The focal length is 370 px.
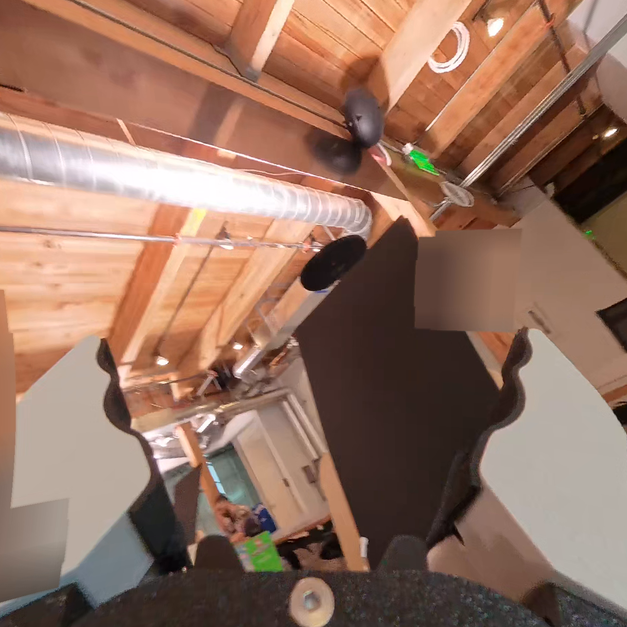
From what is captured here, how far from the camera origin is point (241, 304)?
4.629m

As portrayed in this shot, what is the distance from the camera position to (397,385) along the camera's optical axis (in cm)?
48.5

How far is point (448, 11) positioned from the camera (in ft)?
9.150

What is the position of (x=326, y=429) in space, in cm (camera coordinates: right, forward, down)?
(2.2, 58.4, 19.1)

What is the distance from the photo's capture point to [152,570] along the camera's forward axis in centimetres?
6.3

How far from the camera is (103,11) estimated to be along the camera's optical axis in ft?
5.870

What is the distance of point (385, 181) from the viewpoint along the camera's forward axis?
9.563 feet

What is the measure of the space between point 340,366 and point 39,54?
4.993 feet

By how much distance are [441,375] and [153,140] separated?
8.157 ft

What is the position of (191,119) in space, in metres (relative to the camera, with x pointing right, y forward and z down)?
(-0.519, 1.669, -0.808)

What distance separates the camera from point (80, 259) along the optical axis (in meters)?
3.190

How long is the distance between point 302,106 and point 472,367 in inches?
119.83

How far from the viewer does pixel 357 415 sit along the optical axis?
53.7 cm

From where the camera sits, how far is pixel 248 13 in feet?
7.587

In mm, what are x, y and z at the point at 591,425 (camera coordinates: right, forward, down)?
(62, 80, 25)

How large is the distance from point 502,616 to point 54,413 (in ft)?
0.302
